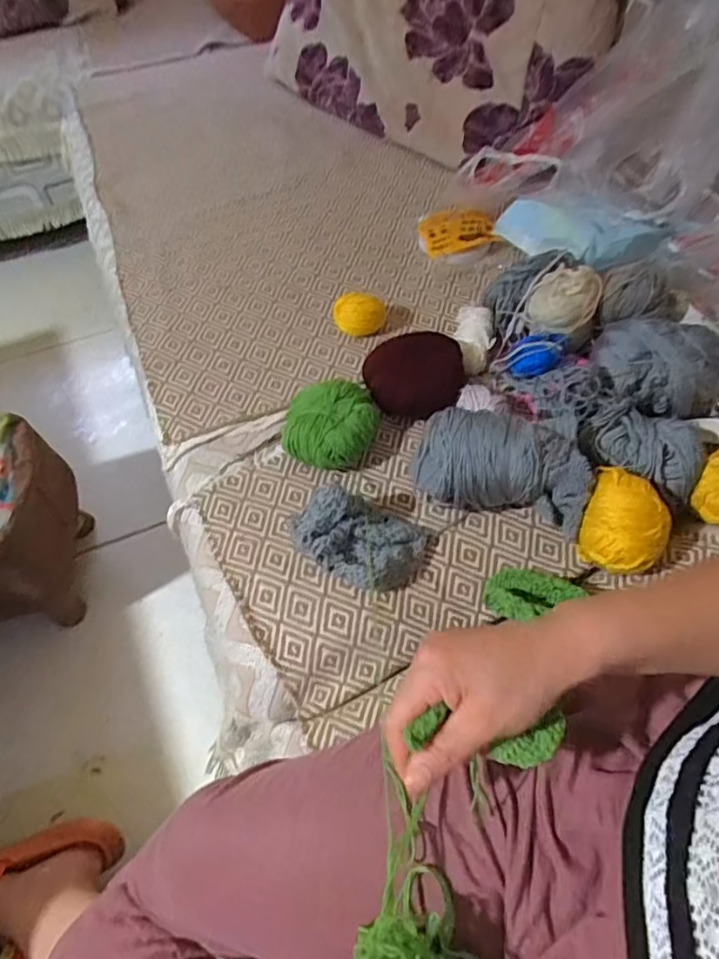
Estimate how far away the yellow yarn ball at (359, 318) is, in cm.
70.0
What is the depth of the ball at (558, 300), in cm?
64.5
